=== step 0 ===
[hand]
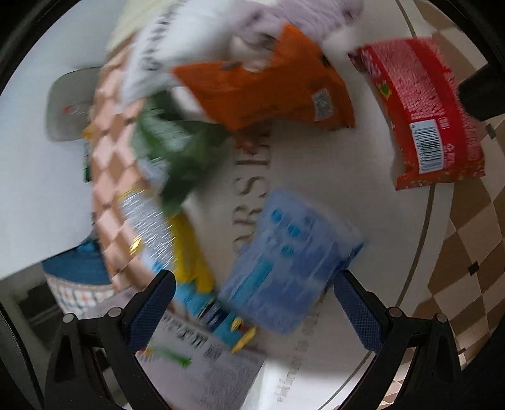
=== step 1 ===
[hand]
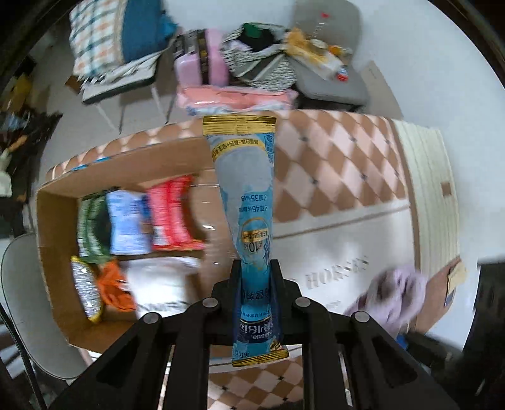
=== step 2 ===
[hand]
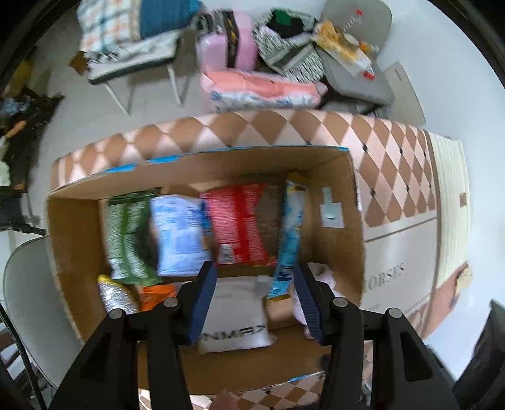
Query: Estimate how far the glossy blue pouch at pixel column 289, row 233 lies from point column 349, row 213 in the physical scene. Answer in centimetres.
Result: 8.6 cm.
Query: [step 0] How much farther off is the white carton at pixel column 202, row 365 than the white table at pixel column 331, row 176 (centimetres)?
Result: 5.9 cm.
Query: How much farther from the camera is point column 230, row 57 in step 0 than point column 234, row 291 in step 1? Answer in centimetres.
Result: 4.9 cm.
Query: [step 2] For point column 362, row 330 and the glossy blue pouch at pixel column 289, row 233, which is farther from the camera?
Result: The glossy blue pouch at pixel column 289, row 233.
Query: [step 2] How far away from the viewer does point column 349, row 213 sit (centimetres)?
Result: 19.5 cm.
